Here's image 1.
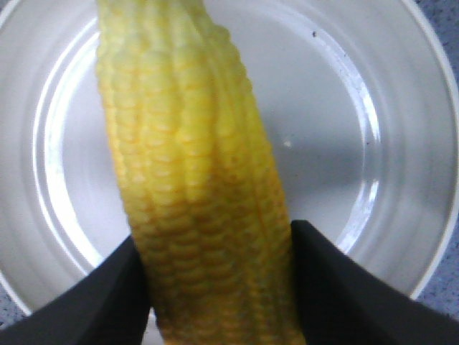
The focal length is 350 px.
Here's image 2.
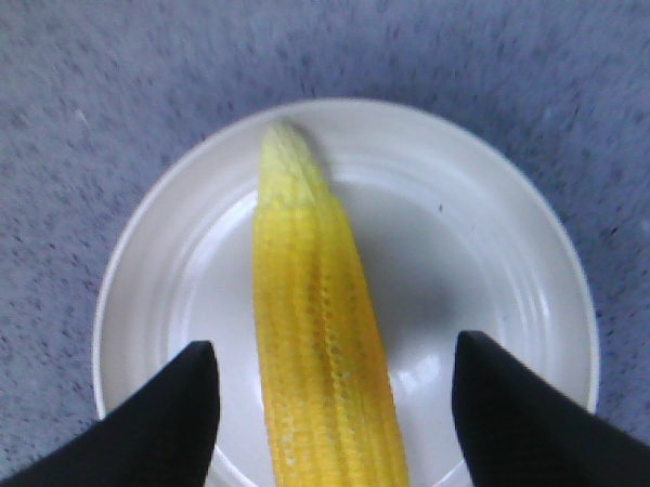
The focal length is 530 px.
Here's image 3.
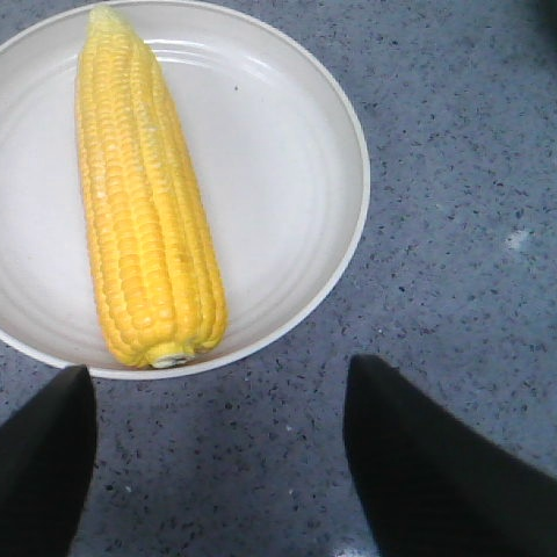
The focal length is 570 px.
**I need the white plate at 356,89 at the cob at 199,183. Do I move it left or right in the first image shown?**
left

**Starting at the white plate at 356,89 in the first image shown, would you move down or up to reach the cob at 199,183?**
down

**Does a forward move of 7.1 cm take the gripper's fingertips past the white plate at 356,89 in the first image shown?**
yes

